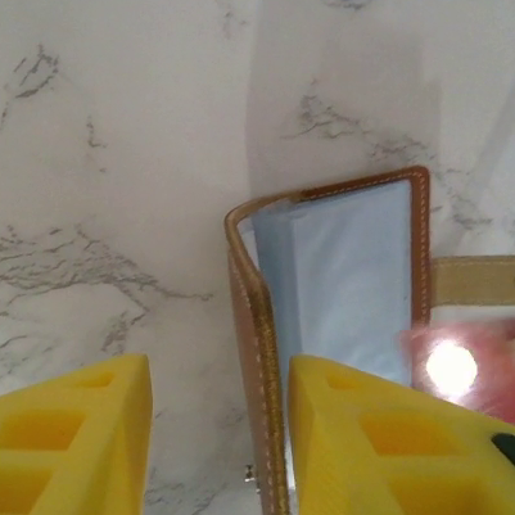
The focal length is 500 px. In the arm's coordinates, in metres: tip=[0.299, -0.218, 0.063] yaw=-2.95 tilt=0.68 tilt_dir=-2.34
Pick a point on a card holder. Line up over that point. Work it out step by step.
Card holder: pixel (333, 271)
Where the gripper would land: (117, 310)
Offset right in the image ~ 0.069 m
Offset up in the image ~ 0.005 m
Image right, in the arm's axes = (cos(yaw), sin(yaw)) = (cos(-2.95), sin(-2.95)) = (-0.982, -0.190)
Image up, in the arm's axes = (-sin(yaw), cos(yaw)) = (0.190, -0.982)
Move = offset right * image right + offset up * image up = 0.069 * (-0.982, -0.190) + 0.005 * (0.190, -0.982) = (-0.067, -0.018) m
New position = tip + move = (0.299, -0.218) + (-0.067, -0.018) = (0.232, -0.236) m
Distance to move = sqrt((-0.067)**2 + (-0.018)**2) = 0.069 m
Lined up to begin with (within 0.02 m)? 0.069 >= 0.02, so no
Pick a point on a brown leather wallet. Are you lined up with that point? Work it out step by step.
Brown leather wallet: pixel (506, 279)
Where the gripper would land: (117, 310)
Offset right in the image ~ 0.157 m
Offset up in the image ~ -0.007 m, after correcting for the viewing angle (in raw pixels, the point is above the landing spot)
Image right, in the arm's axes = (cos(yaw), sin(yaw)) = (cos(-2.95), sin(-2.95)) = (-0.982, -0.190)
Image up, in the arm's axes = (-sin(yaw), cos(yaw)) = (0.190, -0.982)
Move = offset right * image right + offset up * image up = 0.157 * (-0.982, -0.190) + (-0.007) * (0.190, -0.982) = (-0.156, -0.023) m
New position = tip + move = (0.299, -0.218) + (-0.156, -0.023) = (0.143, -0.241) m
Distance to move = sqrt((-0.156)**2 + (-0.023)**2) = 0.158 m
Lined up (within 0.02 m)? 0.158 >= 0.02, so no
